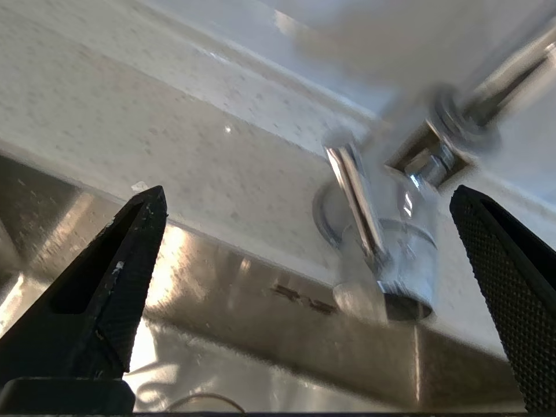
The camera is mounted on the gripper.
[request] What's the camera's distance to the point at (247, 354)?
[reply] About 41.5 cm.
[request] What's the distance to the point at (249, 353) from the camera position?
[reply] About 41.5 cm.
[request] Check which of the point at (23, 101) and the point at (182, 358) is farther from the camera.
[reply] The point at (182, 358).
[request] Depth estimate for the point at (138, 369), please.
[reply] About 40.1 cm.
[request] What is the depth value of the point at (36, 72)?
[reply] About 24.4 cm.
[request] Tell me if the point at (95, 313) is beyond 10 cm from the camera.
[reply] No.
